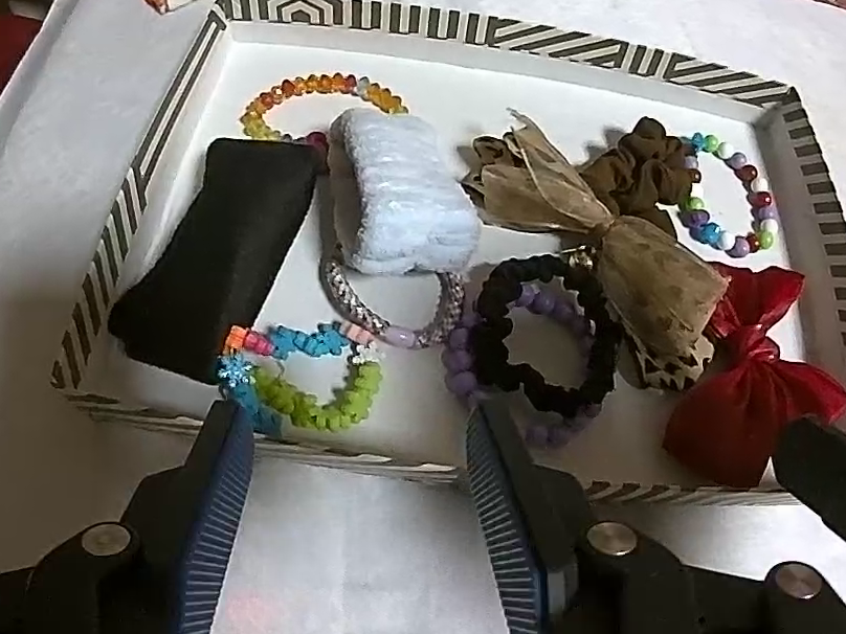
From the camera's perspective, is 'to the right of the black pouch at x=221, y=263' a wrong description of where the red bow at x=750, y=388 is?
no
If the goal is to get the black pouch at x=221, y=263 nearer the photo's vertical midline, should I tap its right or left side?
left
Could the gripper sweep through the whole left half of the photo and hit the red bow at x=750, y=388?
no
